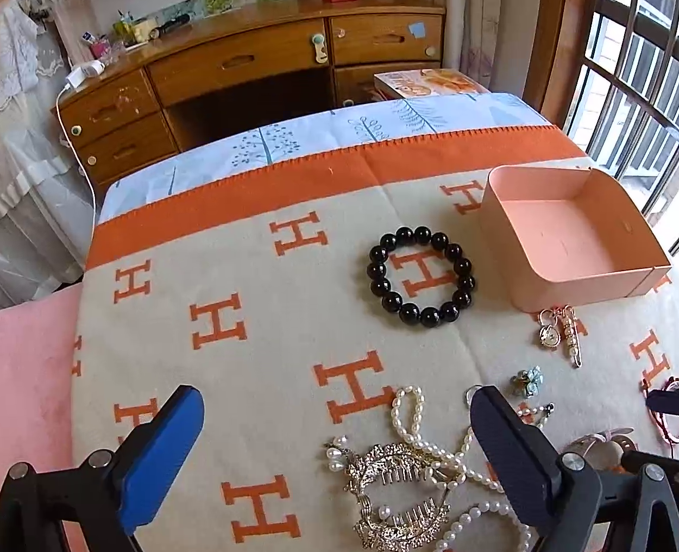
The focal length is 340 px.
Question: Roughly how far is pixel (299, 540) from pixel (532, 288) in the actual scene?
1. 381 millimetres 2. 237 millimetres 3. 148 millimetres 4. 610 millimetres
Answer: 2.

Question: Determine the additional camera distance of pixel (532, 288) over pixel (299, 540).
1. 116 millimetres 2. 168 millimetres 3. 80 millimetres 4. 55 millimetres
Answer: 4.

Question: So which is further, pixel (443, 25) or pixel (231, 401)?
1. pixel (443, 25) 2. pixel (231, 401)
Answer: 1.

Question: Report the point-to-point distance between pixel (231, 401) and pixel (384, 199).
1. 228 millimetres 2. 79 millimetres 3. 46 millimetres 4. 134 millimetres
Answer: 1.

